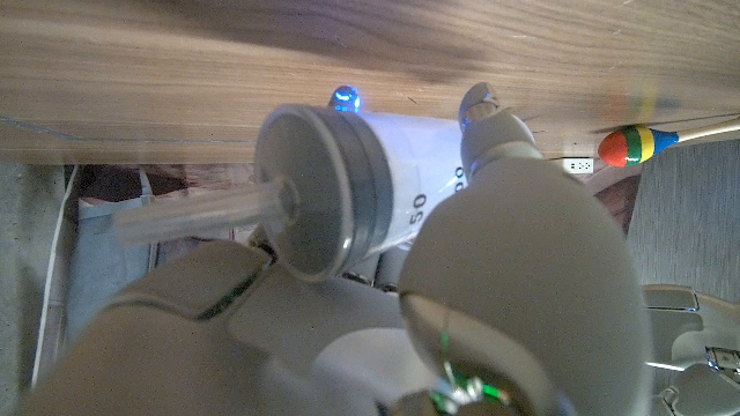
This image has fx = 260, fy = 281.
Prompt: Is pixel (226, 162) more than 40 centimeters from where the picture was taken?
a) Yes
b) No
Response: a) Yes

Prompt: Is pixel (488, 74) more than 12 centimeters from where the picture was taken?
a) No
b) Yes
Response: b) Yes

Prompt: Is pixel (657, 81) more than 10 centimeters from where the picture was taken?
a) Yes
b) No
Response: a) Yes

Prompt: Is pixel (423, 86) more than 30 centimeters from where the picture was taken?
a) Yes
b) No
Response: b) No

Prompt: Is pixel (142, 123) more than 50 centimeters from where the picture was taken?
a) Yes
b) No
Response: b) No

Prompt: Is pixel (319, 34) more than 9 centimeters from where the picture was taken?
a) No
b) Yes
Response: b) Yes

